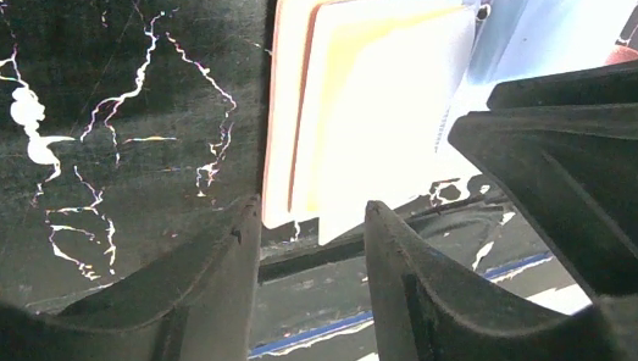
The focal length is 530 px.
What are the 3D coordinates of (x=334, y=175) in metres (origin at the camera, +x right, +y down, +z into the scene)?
(0.006, -0.002, 0.209)

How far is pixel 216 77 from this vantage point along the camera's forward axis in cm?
16.6

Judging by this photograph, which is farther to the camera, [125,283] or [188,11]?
[188,11]

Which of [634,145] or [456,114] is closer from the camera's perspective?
[634,145]

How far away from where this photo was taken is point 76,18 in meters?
0.135

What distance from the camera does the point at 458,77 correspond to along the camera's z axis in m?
0.202

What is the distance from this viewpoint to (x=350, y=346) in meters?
0.352

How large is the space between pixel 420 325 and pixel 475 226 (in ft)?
0.846

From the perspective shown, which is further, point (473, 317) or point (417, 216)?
point (417, 216)

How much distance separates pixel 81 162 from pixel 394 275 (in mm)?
117

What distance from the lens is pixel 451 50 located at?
0.625ft

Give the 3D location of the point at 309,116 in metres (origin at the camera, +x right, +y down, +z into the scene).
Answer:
(-0.003, -0.022, 0.183)

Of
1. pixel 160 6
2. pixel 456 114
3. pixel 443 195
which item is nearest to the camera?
pixel 160 6

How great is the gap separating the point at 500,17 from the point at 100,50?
5.42 inches

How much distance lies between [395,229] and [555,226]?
0.270 ft

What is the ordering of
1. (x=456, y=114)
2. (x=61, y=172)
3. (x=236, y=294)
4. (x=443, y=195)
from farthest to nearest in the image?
(x=443, y=195) > (x=456, y=114) > (x=61, y=172) > (x=236, y=294)

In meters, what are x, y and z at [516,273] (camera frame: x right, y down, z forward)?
(0.144, 0.067, 0.388)

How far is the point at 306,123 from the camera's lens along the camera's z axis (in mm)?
185

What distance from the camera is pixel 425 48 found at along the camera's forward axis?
184 mm

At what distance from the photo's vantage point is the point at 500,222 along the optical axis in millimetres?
330

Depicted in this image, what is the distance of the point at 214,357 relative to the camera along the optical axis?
9.0 centimetres

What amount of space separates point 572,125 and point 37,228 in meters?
0.174

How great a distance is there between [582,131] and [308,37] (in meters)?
0.086
